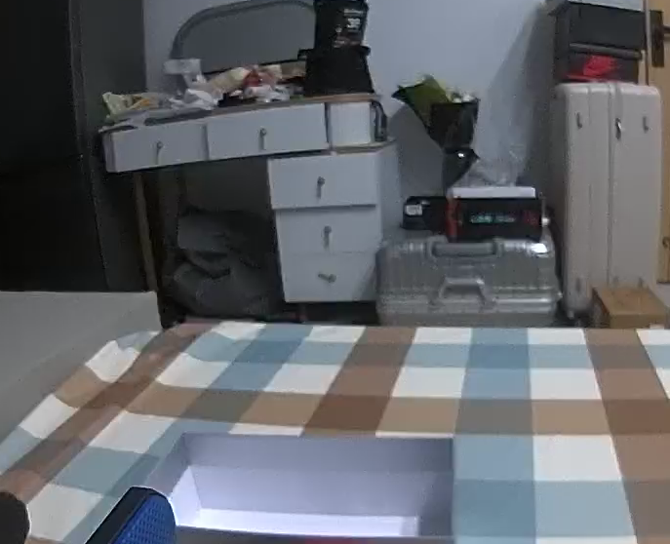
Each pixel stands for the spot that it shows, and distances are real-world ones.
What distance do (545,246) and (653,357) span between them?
944 mm

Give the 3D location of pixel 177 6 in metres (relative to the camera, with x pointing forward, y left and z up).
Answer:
(2.219, 0.664, 1.072)

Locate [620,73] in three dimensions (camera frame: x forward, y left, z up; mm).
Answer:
(1556, -814, 602)

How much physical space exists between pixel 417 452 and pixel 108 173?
197.3 cm

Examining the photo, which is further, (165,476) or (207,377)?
(207,377)

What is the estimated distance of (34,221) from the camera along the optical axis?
210.1 centimetres

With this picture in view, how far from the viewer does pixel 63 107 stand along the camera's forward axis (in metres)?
1.918

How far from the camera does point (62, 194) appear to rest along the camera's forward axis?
79.51 inches

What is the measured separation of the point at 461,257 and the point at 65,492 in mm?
1220

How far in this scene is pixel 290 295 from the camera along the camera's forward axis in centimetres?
194.4

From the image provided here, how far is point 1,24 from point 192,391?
2060 millimetres

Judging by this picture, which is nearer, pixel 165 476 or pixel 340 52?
pixel 165 476

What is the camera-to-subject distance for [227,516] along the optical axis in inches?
15.05

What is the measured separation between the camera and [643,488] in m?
0.354

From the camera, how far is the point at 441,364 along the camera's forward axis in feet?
1.952

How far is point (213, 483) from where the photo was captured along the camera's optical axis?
0.384m

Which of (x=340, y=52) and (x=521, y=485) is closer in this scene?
(x=521, y=485)

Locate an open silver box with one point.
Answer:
(318,525)
